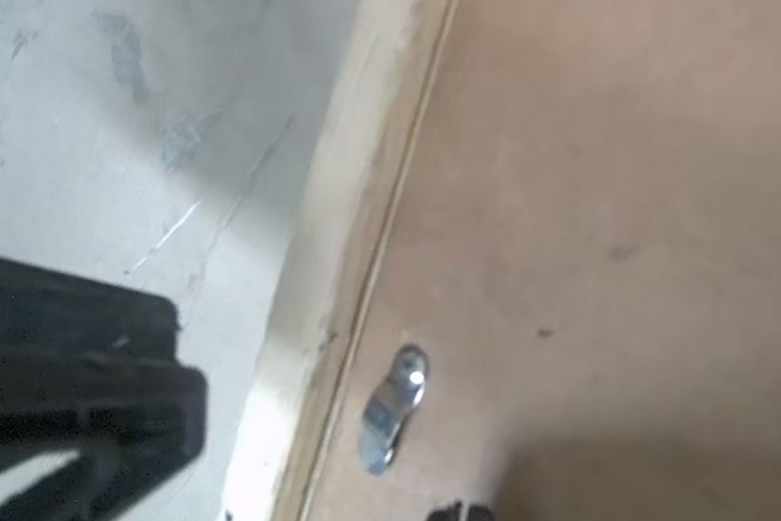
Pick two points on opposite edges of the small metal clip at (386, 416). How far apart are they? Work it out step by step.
Real size ≈ 2.4 cm
Edge pixels: (364, 463), (420, 348)
Apparent size = √((420 − 364)² + (463 − 348)²) = 128 px
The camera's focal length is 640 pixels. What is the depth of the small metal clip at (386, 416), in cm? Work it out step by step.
Depth = focal length × real size / apparent size = 640 × 2.4 / 128 = 12.0 cm
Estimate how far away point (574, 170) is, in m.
0.098
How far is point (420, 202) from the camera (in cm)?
11.4
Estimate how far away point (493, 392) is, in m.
0.104
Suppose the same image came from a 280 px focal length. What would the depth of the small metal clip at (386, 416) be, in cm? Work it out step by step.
Depth = focal length × real size / apparent size = 280 × 2.4 / 128 = 5.2 cm
